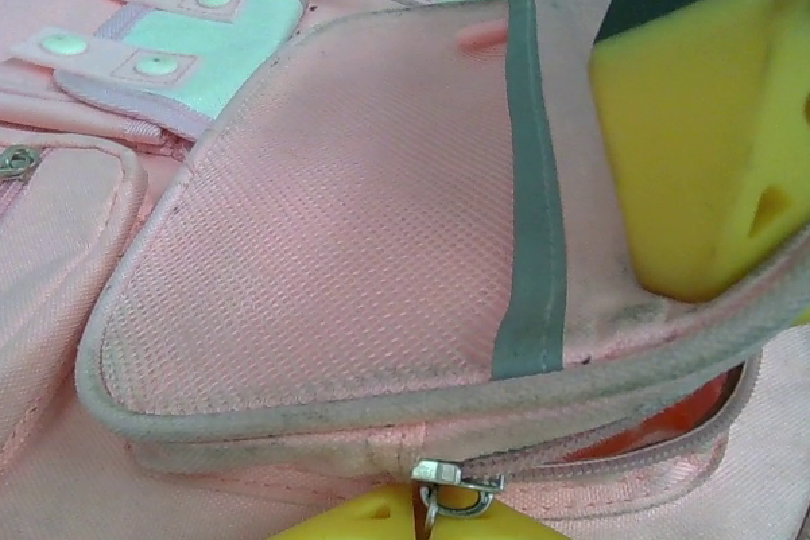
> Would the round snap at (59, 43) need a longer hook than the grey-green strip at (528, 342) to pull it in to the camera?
yes
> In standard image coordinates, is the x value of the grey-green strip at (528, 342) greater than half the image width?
yes
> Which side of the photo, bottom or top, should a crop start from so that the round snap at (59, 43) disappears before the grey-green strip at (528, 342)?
top
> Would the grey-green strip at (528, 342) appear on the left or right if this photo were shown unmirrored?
right
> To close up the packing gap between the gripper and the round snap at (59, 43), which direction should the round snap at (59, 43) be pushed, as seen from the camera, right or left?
right
